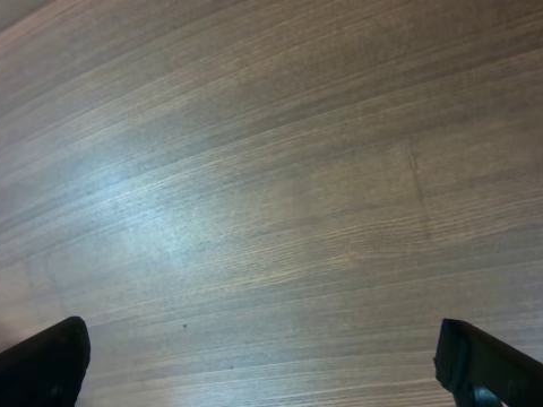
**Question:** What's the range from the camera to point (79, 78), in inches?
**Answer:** ~16.7 inches

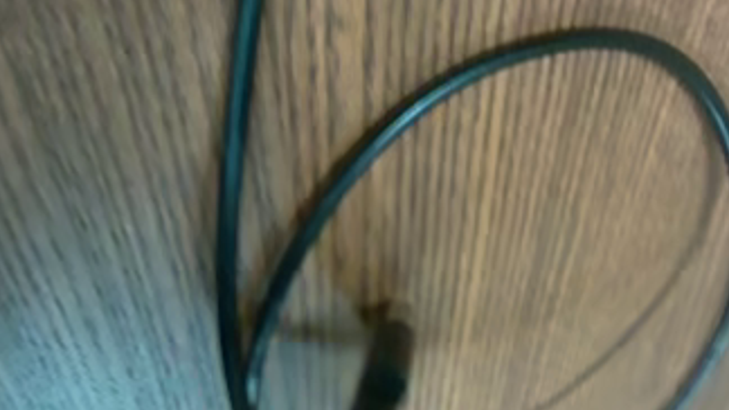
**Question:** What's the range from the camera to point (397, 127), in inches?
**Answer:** ~4.7 inches

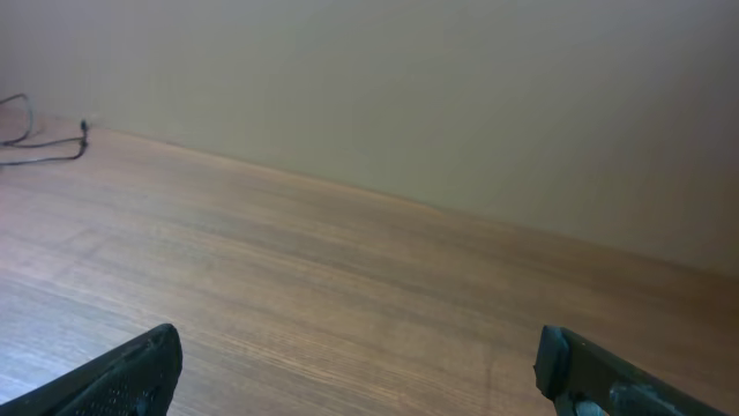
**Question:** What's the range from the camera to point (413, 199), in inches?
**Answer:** ~25.7 inches

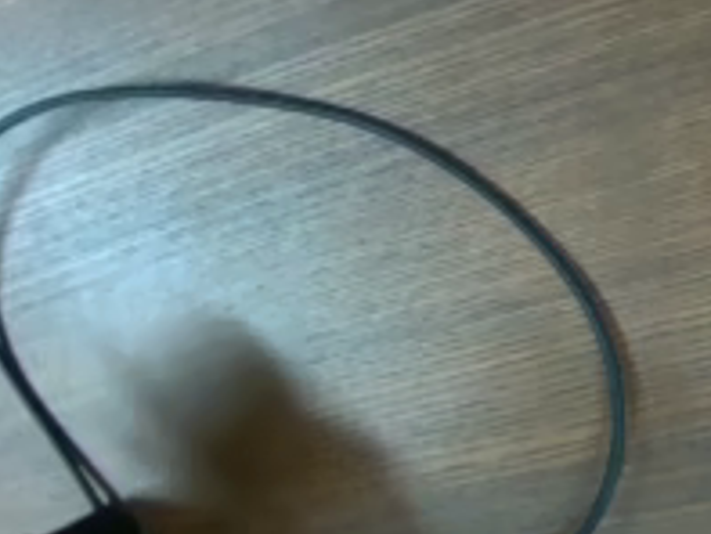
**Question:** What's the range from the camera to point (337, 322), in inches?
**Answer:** ~15.8 inches

